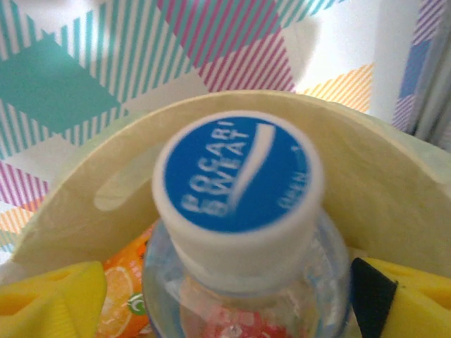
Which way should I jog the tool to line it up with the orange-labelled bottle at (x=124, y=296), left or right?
left
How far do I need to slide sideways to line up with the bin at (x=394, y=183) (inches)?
3.3 inches to the right
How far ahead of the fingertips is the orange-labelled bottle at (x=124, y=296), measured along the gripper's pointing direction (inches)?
2.0 inches
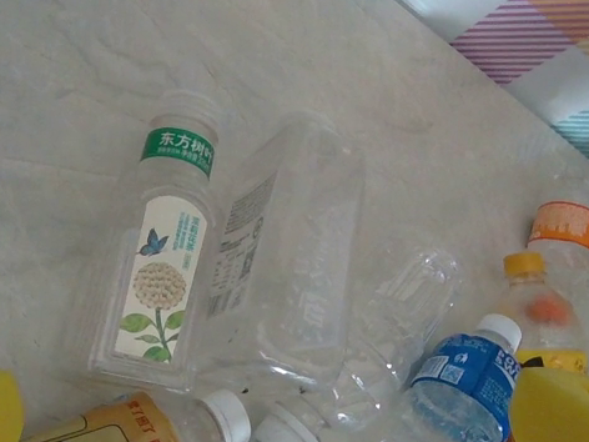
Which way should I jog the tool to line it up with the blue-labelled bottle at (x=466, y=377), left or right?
right
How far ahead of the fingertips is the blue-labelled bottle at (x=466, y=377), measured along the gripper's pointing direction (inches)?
6.3 inches
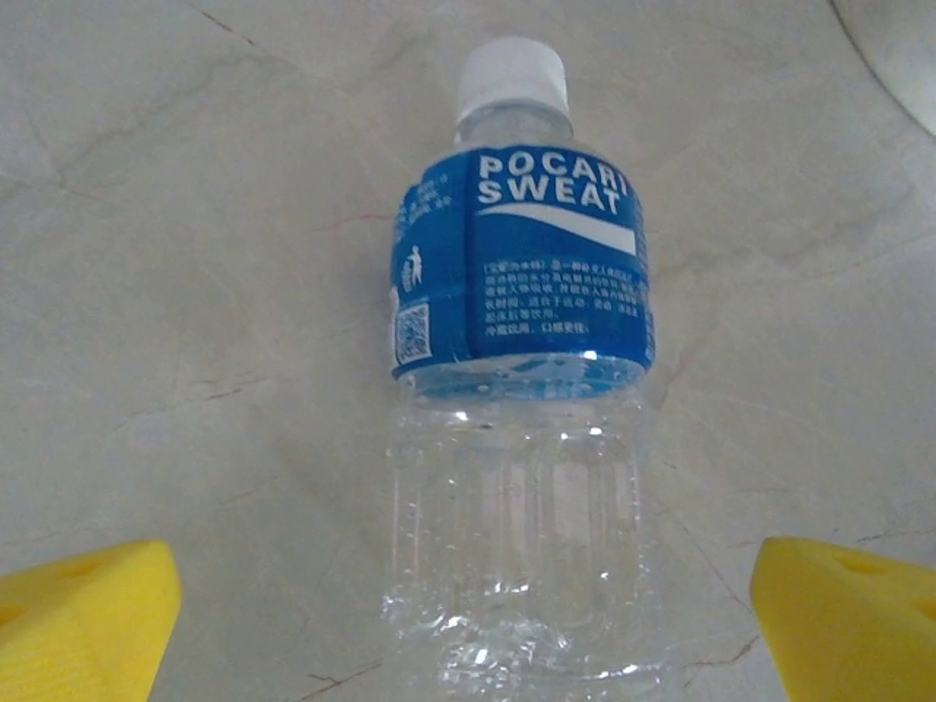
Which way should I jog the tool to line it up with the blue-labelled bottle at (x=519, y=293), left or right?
right
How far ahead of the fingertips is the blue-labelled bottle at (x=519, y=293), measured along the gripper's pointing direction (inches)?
1.6 inches
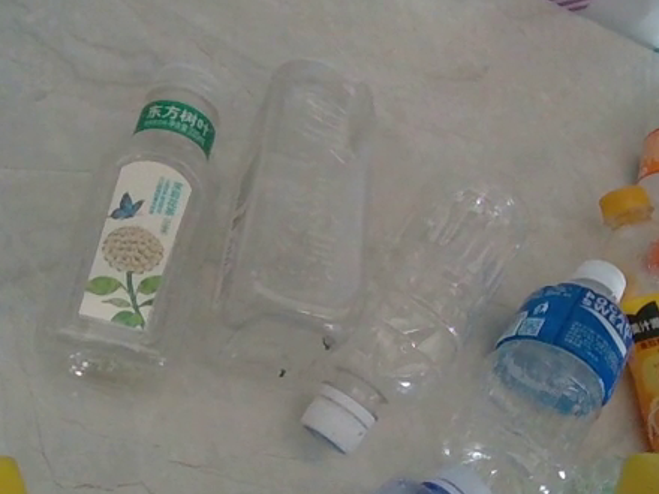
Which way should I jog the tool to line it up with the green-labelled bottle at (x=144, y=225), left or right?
left
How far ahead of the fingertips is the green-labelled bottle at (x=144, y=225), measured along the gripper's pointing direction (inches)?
6.4 inches
